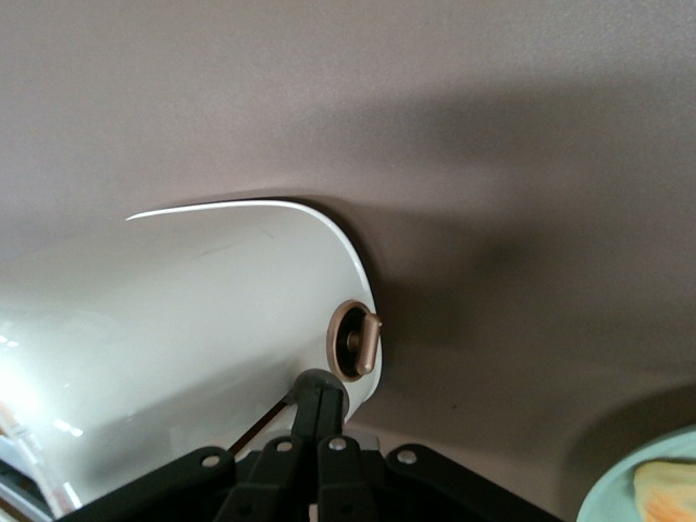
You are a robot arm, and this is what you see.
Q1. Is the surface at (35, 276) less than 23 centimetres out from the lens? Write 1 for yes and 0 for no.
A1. 1

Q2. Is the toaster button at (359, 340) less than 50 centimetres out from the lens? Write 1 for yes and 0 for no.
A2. 1

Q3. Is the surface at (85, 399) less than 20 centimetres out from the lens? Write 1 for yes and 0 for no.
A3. 1

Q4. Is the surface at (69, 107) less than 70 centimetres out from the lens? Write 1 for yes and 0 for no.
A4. 1

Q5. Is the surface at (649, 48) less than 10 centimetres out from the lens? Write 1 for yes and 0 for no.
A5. 0

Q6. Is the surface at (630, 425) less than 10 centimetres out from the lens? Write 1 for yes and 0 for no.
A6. 0

